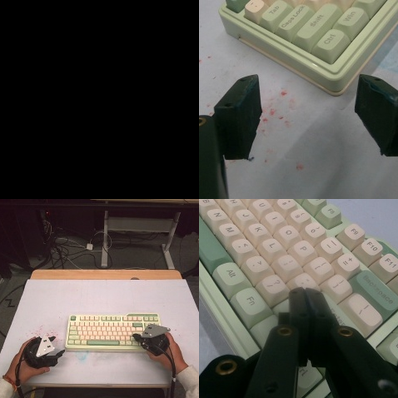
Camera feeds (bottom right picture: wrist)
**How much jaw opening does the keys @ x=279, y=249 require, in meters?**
0.016 meters

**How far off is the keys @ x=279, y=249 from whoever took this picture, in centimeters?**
13.1 centimeters

